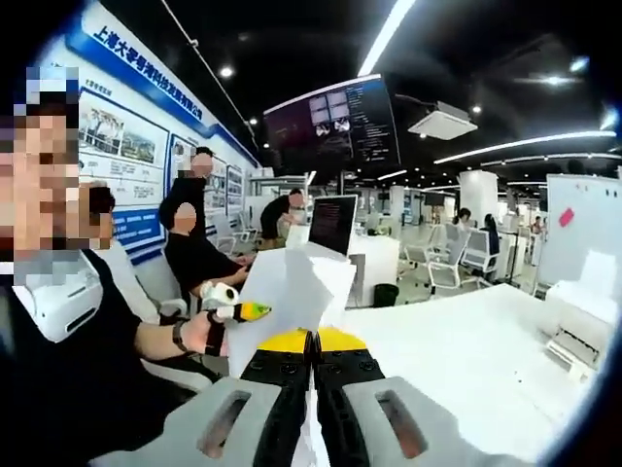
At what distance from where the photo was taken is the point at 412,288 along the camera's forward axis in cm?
247.4

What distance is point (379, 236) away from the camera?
2340 millimetres

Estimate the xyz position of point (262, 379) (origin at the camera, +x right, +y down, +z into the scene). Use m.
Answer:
(-0.018, 0.054, 0.062)

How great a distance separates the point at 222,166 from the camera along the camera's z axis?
9.968ft

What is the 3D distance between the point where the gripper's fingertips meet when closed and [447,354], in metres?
0.468

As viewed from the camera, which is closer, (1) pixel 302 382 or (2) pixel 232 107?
(1) pixel 302 382

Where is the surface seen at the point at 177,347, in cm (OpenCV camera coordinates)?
(-28.0, 23.3, 31.2)

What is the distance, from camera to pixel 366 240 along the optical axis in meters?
2.074

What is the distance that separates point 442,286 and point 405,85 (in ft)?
8.443

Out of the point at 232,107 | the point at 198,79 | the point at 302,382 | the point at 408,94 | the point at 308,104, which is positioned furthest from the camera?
the point at 232,107

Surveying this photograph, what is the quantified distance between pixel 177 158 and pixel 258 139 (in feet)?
10.091

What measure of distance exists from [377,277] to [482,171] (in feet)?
18.537

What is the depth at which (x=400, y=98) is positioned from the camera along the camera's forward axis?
7.746ft

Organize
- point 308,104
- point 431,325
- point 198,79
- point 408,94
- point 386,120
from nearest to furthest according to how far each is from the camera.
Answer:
point 431,325 → point 386,120 → point 308,104 → point 198,79 → point 408,94

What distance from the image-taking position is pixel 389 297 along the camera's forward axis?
1894 mm

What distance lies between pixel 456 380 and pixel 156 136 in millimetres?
2294

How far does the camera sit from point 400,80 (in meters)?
1.924

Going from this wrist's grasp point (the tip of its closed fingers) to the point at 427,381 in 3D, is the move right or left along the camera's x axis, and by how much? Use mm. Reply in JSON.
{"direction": "right", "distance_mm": 230}

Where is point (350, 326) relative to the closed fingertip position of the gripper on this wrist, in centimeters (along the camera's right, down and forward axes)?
(10.2, 21.0, 42.6)

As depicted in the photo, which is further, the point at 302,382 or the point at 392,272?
the point at 392,272

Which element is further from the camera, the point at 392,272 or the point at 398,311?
the point at 392,272

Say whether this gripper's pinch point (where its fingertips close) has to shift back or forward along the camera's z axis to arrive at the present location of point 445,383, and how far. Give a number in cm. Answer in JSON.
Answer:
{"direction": "forward", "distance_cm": 14.5}

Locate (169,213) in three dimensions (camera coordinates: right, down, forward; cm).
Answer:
(-86.7, -13.9, 102.8)

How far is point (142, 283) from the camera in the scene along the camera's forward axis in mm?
1212

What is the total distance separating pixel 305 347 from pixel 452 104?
3.585m

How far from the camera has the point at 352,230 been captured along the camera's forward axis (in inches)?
28.38

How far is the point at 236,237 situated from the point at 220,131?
70.04 inches
